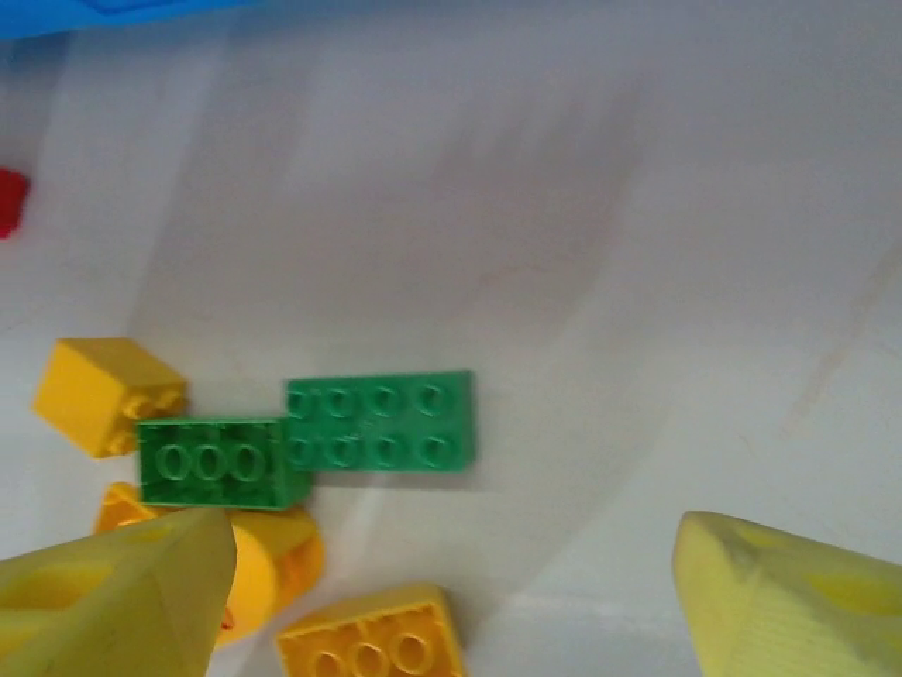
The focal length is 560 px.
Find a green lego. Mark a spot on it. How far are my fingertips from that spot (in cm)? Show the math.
Where the fingertips would meet: pixel (456, 536), depth ≈ 9.4 cm
Green lego: pixel (399, 422), depth ≈ 17.8 cm
Forward = object depth - fingertip depth = 17.8 - 9.4 = 8.4 cm
Right of the fingertips ≈ -1.7 cm
Down from the fingertips ≈ -0.7 cm
Straight-line distance = √(forward² + right² + down²) = √(8.4² + (-1.7)² + (-0.7)²) = 8.6 cm
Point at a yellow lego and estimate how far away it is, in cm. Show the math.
Position in the image: (104, 384)
Opposite edges: (72, 440), (141, 347)
Apparent size = √((141 - 72)² + (440 - 347)²) = 116 px
Actual size ≈ 4.3 cm
Distance from the camera = focal length · actual size / apparent size = 560 · 4.3 / 116 = 20.8 cm
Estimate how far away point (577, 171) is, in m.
0.180
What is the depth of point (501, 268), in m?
0.188
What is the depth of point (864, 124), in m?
0.156
